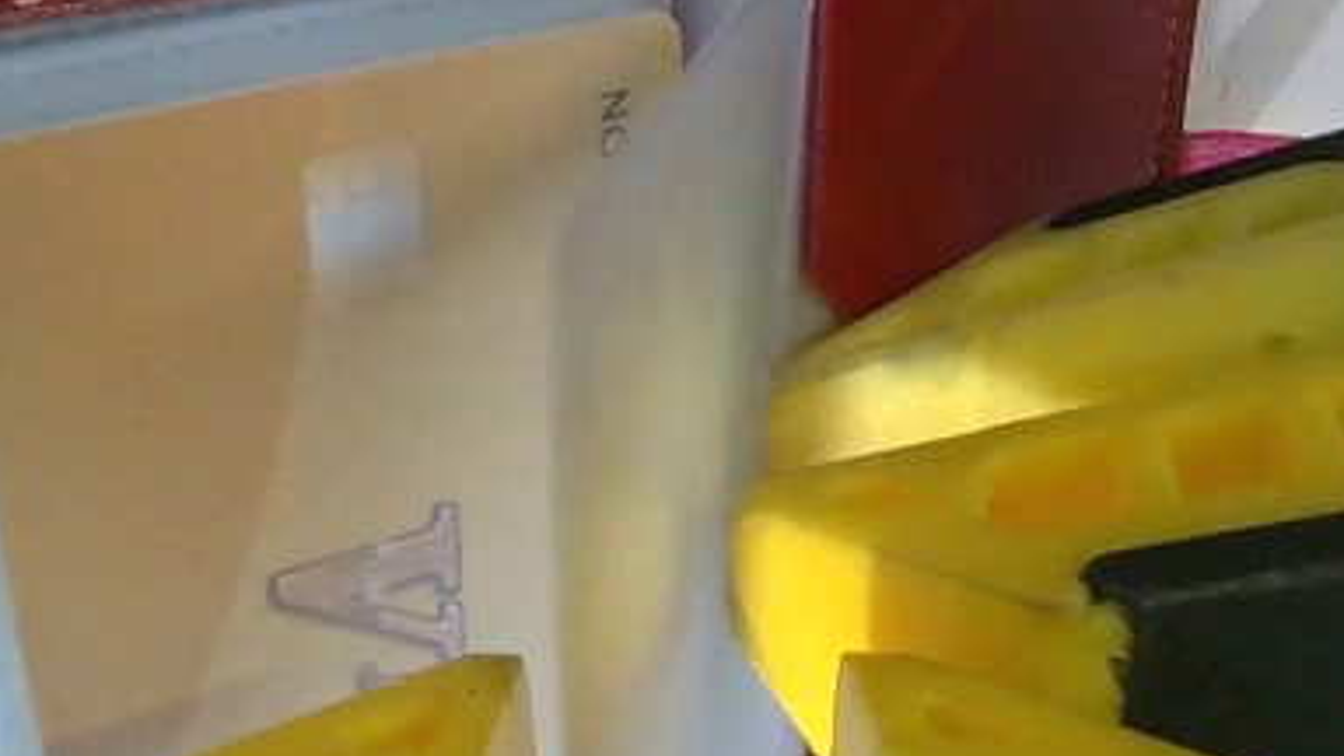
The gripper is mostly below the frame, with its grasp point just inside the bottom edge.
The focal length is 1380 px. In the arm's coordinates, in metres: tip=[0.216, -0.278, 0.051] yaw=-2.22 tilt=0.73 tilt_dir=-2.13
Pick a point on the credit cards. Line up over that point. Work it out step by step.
Credit cards: at (208, 337)
Where the gripper would land: (498, 576)
Offset right in the image ≈ -0.020 m
Offset up in the image ≈ 0.028 m
Image right, in the arm's axes = (cos(yaw), sin(yaw)) = (cos(-2.22), sin(-2.22)) = (-0.605, -0.797)
Image up, in the arm's axes = (-sin(yaw), cos(yaw)) = (0.797, -0.605)
Move = offset right × image right + offset up × image up = -0.020 × (-0.605, -0.797) + 0.028 × (0.797, -0.605) = (0.034, -0.001) m
New position = tip + move = (0.216, -0.278) + (0.034, -0.001) = (0.250, -0.279) m
Distance to move = √(0.034² + (-0.001)²) = 0.034 m
Already lined up (within 0.02 m)? 0.034 ≥ 0.02, so no
